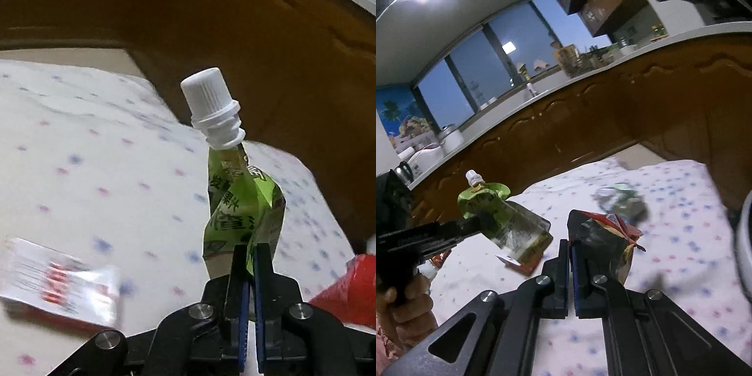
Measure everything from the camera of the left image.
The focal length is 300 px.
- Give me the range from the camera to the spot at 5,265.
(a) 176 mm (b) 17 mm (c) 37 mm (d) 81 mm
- a
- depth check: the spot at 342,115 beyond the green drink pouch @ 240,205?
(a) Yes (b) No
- a
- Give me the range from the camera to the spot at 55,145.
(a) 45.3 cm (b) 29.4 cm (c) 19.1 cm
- b
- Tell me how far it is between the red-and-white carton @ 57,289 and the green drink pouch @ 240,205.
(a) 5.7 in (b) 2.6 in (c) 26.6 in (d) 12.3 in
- a
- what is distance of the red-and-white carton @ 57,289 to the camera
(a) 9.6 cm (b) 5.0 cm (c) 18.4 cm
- c
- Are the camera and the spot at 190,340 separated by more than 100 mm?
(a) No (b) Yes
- a
